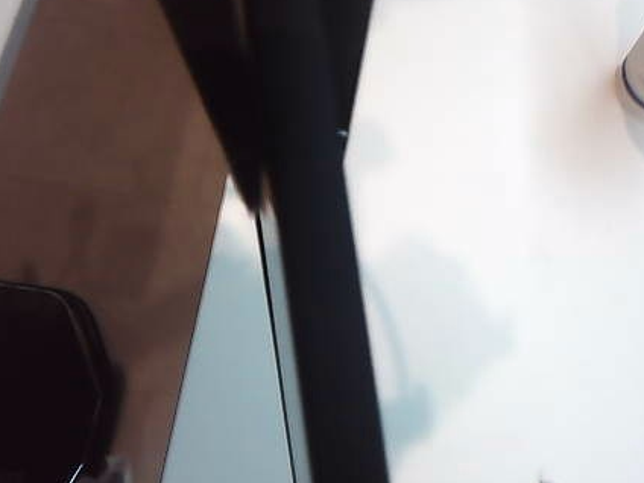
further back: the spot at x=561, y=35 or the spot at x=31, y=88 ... The spot at x=31, y=88
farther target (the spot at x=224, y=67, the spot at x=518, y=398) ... The spot at x=518, y=398
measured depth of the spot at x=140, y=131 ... 1246 millimeters
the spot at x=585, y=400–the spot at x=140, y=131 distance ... 1045 millimeters
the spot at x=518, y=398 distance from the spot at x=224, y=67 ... 282 millimeters
